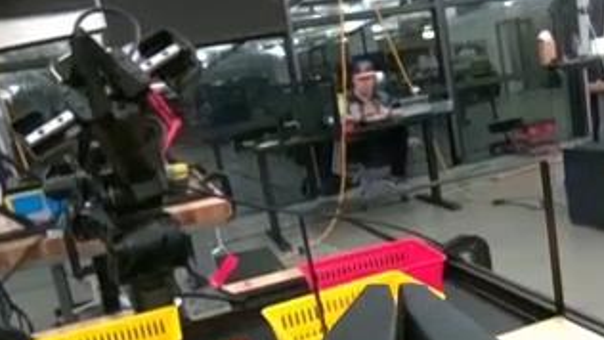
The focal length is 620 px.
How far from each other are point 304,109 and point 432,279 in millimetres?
3894

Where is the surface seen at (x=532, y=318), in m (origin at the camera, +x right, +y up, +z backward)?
(0.228, -0.146, -0.593)

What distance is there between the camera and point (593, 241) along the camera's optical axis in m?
3.125

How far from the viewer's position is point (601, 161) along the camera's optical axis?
3.159 metres

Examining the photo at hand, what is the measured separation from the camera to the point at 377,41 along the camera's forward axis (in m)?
4.901

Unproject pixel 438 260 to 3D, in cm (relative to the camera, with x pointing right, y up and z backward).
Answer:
(15.1, -10.0, -67.5)

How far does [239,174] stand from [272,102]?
59.6cm

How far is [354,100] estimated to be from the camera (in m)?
4.469

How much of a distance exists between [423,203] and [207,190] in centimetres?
285.9

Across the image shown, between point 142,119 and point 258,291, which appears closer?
point 142,119

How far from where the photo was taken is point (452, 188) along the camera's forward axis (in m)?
4.648

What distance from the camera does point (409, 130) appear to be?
4.552 m

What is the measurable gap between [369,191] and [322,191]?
39.0 cm

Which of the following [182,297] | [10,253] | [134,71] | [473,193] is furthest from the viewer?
[473,193]

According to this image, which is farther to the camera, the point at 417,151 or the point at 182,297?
the point at 417,151

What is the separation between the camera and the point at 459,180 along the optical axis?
421.6 cm

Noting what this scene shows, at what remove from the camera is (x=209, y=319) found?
0.734m

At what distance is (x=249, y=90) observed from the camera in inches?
186.15

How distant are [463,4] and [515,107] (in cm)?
91.7

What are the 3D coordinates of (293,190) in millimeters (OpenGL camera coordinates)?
(-54, -155, -4664)

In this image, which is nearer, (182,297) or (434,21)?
(182,297)

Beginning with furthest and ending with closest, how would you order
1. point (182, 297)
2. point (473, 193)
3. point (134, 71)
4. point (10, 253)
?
point (473, 193), point (10, 253), point (182, 297), point (134, 71)

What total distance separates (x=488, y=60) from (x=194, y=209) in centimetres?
385.2
